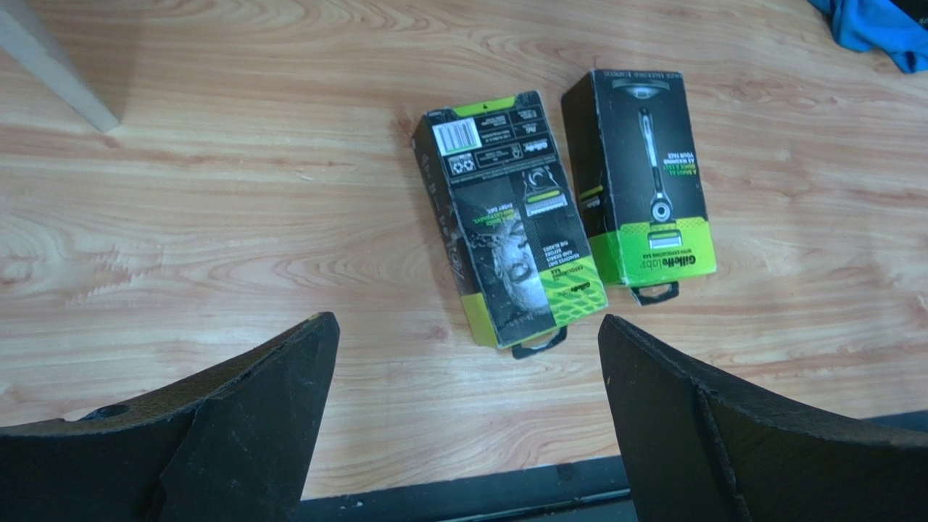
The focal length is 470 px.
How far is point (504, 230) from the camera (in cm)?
35.1
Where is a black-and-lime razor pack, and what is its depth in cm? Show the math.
Location: (484, 147)
Endpoints: (471, 105), (549, 347)
Size in the image = √((549 − 471)² + (347 − 105)²) = 254 px
Actual size ≈ 20.0 cm
Depth = focal length × actual size ÷ size in the image = 470 × 20.0 ÷ 254 = 37.0 cm
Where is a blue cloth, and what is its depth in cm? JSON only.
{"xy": [871, 24], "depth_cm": 55.2}
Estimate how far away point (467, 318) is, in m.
0.381
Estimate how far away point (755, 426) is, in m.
0.069
